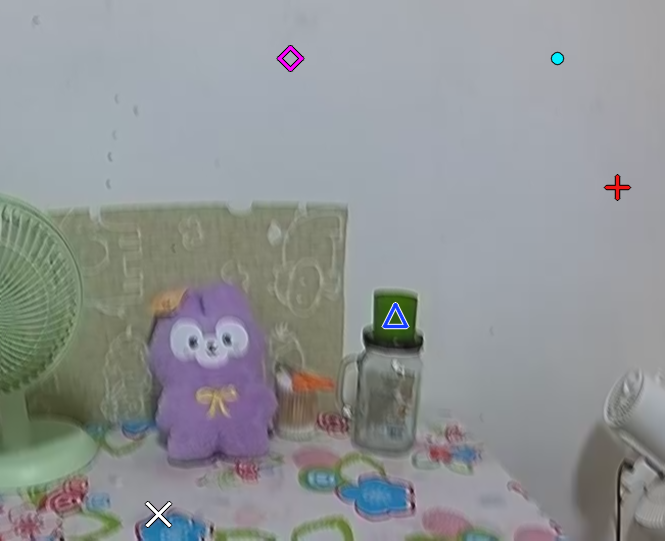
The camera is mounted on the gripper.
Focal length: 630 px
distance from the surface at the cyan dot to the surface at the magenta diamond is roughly 40.1 cm
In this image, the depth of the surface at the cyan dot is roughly 88.0 cm.
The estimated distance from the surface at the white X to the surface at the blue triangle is 34.4 cm.
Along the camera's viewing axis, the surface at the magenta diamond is 78.8 cm out.
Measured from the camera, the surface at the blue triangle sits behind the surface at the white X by 16.2 cm.
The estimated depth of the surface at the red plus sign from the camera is 93.6 cm.
